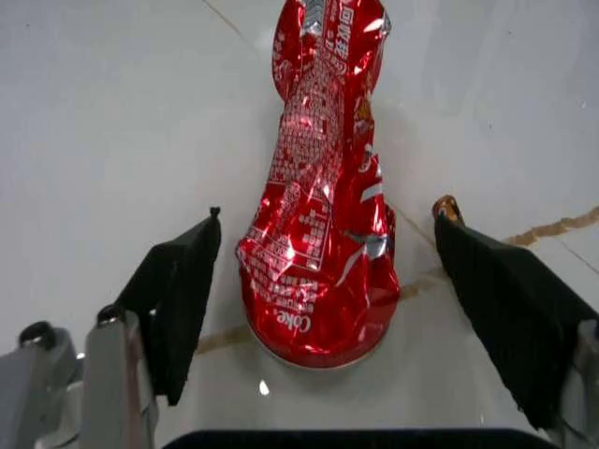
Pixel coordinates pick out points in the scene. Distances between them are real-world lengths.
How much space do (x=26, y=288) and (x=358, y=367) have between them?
0.144 meters

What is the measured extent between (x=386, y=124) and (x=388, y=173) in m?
0.031

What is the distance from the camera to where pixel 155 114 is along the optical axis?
0.189 meters

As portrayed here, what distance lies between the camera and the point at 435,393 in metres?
0.107

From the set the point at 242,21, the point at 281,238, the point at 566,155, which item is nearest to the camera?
the point at 281,238

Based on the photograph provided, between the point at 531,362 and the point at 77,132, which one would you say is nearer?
the point at 531,362

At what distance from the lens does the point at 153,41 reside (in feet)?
0.769

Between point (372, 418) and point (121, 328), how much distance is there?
8.1 centimetres

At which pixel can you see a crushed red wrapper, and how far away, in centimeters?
(323, 215), 11.1 centimeters

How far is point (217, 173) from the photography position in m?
0.162

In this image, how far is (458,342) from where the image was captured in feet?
0.378

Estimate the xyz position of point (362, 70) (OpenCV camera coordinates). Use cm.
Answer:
(2.7, -4.9, 12.7)

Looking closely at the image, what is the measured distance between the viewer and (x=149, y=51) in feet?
0.745

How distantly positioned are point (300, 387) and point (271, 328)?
22mm

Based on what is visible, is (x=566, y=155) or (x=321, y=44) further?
(x=566, y=155)

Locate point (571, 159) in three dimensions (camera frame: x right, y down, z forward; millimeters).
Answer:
(147, -27, 161)

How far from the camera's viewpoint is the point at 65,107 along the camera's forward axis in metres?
0.196

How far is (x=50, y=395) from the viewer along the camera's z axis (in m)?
0.067
